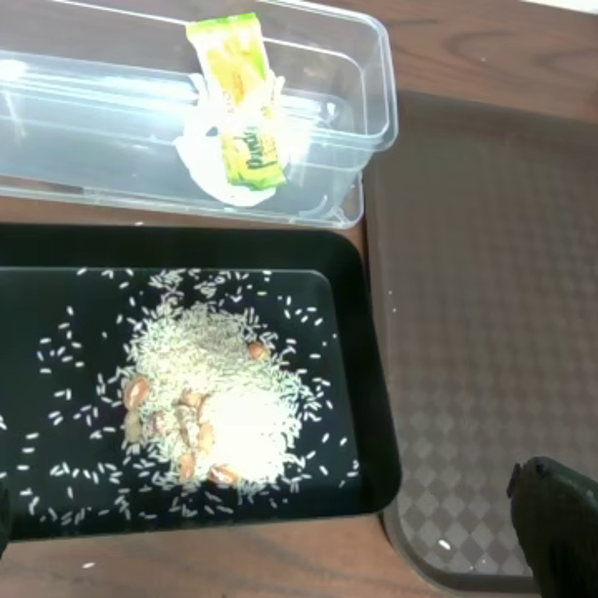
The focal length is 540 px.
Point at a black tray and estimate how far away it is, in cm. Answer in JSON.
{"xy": [9, 288], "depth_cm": 36.1}
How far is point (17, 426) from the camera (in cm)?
32.3
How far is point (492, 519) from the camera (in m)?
0.345
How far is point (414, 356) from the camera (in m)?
0.387
